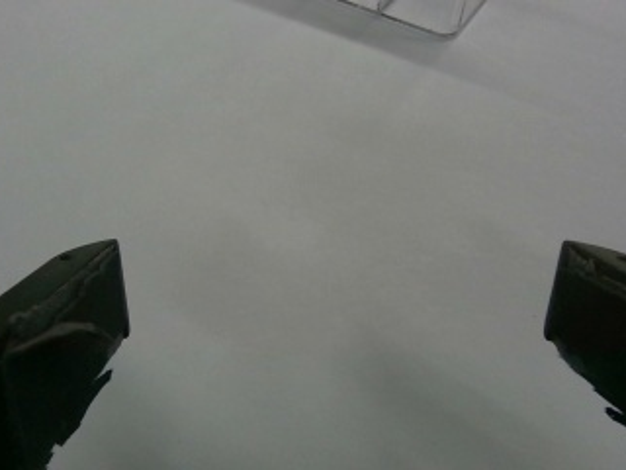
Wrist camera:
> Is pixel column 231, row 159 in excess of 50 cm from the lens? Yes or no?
no
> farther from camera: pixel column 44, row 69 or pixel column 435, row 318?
pixel column 44, row 69
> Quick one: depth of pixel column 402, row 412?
approx. 14.2 cm
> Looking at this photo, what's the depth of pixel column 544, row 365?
approx. 14.5 cm
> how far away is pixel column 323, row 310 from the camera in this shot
approx. 16.0 cm
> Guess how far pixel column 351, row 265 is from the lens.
approx. 16.7 cm
